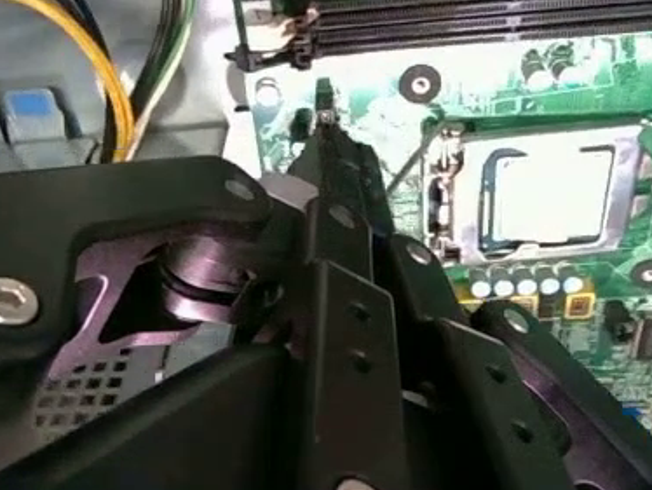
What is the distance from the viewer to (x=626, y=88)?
196 mm

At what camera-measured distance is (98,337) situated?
9.8cm

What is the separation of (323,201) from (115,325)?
43mm

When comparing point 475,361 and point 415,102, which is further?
point 415,102

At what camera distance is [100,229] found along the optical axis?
87 millimetres

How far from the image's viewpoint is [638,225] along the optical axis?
8.85 inches

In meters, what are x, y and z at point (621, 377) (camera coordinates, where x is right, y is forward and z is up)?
(0.111, 0.267, -0.050)

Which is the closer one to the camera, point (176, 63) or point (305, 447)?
point (305, 447)

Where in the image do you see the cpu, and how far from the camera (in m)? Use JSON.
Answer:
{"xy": [550, 194], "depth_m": 0.212}

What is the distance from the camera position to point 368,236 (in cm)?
12.3

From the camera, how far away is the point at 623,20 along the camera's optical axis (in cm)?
17.9

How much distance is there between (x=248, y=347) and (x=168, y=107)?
13.9 cm

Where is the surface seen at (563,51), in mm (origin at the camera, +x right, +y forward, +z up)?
(65, 190, 53)

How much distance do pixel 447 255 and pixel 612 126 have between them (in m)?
0.064

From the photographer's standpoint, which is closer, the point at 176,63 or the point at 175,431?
the point at 175,431

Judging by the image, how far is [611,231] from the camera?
0.220m

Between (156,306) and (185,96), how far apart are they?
11.5 centimetres

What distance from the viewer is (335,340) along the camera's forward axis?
8.5cm

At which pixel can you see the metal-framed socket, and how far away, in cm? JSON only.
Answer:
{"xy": [454, 194], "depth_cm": 21.5}
